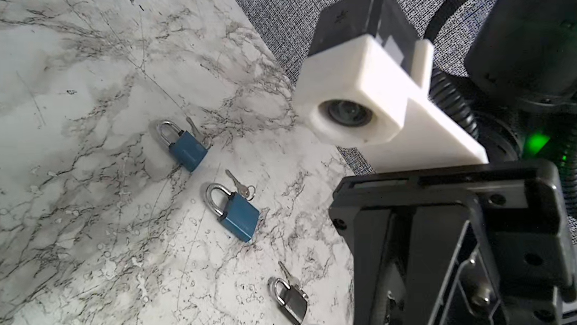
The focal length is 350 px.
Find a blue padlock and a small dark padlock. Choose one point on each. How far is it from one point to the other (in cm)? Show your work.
Blue padlock: pixel (187, 149), depth: about 39.7 cm
Small dark padlock: pixel (289, 295), depth: about 40.4 cm
Offset in the image plane: about 19.2 cm
Depth offset = 40.4 - 39.7 = 0.7 cm
Straight-line distance = sqrt(offset in the image plane^2 + depth offset^2) = sqrt(19.2^2 + 0.7^2) = 19.2 cm
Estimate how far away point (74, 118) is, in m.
0.332
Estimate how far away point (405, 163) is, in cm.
16.8
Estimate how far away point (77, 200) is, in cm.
29.5
